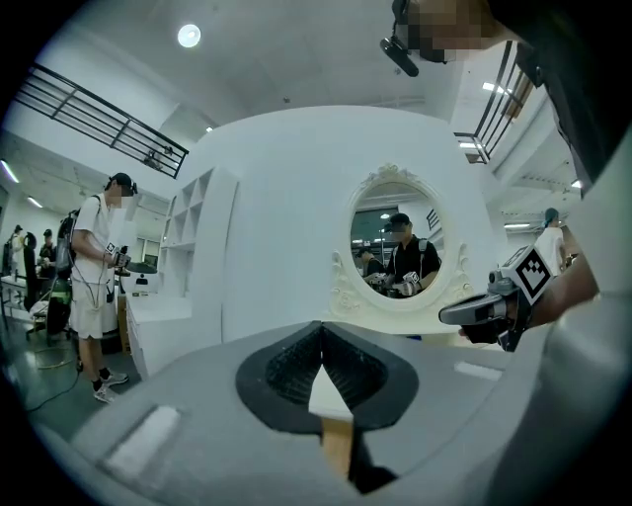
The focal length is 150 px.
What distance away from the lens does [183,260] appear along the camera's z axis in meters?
1.229

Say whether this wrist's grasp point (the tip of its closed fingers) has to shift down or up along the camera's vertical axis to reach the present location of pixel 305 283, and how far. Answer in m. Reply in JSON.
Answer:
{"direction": "down", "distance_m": 0.128}

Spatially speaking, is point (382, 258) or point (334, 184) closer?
point (382, 258)

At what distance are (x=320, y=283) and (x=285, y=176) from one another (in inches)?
29.68

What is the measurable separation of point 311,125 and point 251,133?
816 mm

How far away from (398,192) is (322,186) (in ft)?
1.383

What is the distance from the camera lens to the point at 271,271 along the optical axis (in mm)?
861

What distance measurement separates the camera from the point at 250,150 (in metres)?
1.239

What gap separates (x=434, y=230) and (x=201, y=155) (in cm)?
305.8

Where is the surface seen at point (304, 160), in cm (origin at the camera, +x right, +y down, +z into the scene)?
(-9.4, -60.1, 93.1)

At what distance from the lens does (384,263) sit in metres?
0.668

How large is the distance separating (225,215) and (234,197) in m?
0.202

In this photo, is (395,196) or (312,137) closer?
(395,196)

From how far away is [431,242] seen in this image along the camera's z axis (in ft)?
1.971

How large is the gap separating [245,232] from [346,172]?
2.596 ft

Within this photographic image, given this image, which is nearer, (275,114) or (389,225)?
(389,225)

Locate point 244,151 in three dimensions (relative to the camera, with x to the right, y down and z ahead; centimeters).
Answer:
(-75.8, -99.4, 128.1)

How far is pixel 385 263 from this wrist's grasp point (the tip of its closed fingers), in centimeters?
63.7

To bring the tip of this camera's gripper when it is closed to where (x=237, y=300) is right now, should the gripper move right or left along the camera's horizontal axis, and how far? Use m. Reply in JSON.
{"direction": "left", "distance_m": 0.567}

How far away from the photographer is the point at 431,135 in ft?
2.104

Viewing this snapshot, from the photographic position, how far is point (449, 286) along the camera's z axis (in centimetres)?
49.9

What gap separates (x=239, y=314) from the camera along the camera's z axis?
2.958 feet

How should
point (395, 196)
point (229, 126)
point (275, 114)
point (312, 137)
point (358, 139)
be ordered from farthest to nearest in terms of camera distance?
point (229, 126) → point (275, 114) → point (312, 137) → point (358, 139) → point (395, 196)

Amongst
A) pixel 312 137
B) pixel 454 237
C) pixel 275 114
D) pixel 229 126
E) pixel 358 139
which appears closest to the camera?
pixel 454 237

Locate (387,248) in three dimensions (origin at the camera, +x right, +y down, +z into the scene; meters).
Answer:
(0.331, 0.000, 0.675)

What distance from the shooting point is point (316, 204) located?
82.5 centimetres

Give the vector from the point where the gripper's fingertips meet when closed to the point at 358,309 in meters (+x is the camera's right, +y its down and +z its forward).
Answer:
(0.174, 0.222, 0.519)
